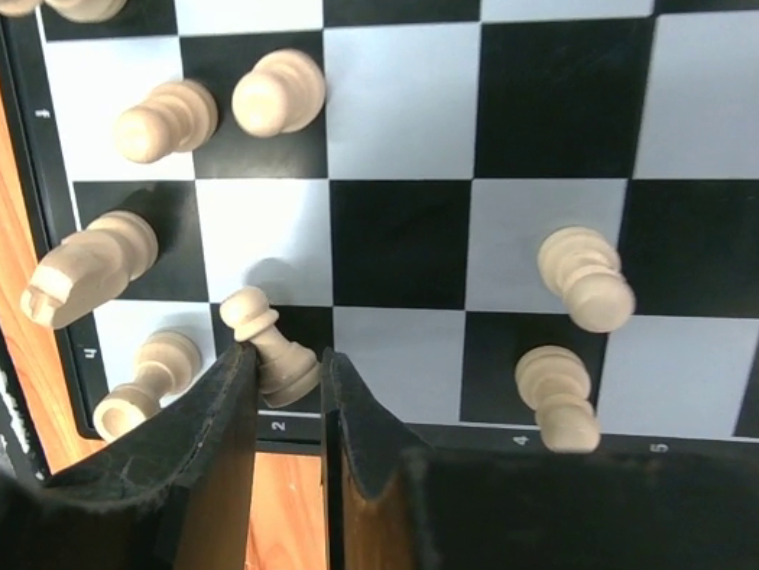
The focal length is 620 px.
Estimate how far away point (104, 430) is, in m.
0.139
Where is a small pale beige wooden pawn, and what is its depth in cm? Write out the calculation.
Location: (286, 360)
Edges: (242, 288), (300, 396)
Apparent span = √((300 − 242)² + (396 − 288)²) = 123 px
True span ≈ 2.8 cm
Depth = focal length × true span ÷ apparent span = 620 × 2.8 ÷ 123 = 14.1 cm
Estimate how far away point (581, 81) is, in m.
0.124
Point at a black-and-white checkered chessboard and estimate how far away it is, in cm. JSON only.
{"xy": [597, 86], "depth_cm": 12.4}
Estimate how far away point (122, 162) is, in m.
0.147
